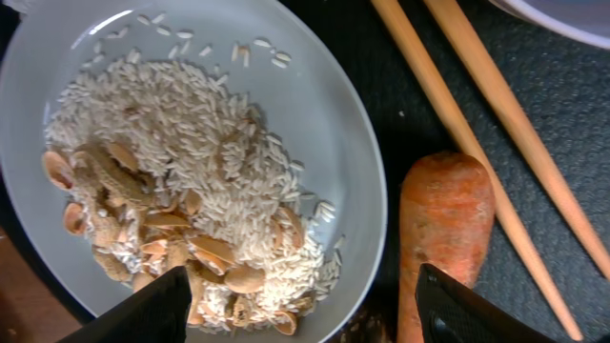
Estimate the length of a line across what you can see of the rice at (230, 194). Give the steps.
Real span ≈ 14.9 cm
Opposite edges: (99, 75), (332, 287)
Span in pixels = sqrt((332 - 99)^2 + (287 - 75)^2) = 315 px
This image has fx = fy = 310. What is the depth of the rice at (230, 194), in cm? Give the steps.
Depth = focal length * real span / span in pixels = 310 * 14.9 / 315 = 14.7 cm
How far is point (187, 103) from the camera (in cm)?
13.4
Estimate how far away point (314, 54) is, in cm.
11.1
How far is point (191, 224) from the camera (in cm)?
14.2
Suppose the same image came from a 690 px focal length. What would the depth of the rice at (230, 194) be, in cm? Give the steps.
Depth = focal length * real span / span in pixels = 690 * 14.9 / 315 = 32.6 cm
